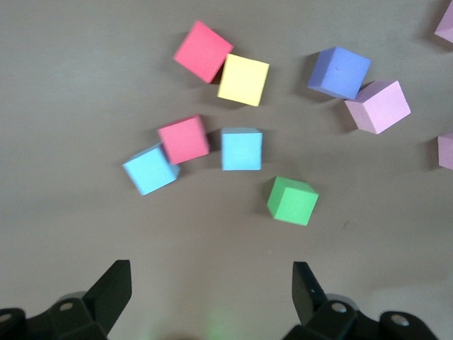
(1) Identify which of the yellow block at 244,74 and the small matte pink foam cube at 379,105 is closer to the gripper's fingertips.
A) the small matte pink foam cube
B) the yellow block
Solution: B)
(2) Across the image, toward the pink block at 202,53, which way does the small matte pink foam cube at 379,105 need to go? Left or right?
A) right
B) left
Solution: B)
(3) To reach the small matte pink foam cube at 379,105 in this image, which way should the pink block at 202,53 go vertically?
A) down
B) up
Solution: A)
